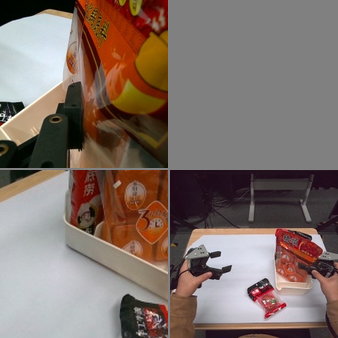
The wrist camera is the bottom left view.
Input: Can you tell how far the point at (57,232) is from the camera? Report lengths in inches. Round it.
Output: 18 inches
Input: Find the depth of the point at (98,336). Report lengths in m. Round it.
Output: 0.29 metres
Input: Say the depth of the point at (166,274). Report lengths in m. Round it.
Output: 0.32 metres
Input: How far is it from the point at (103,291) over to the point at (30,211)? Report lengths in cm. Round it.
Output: 24 centimetres
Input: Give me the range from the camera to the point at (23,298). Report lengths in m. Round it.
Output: 0.32 metres
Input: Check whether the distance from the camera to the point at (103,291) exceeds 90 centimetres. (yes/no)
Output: No
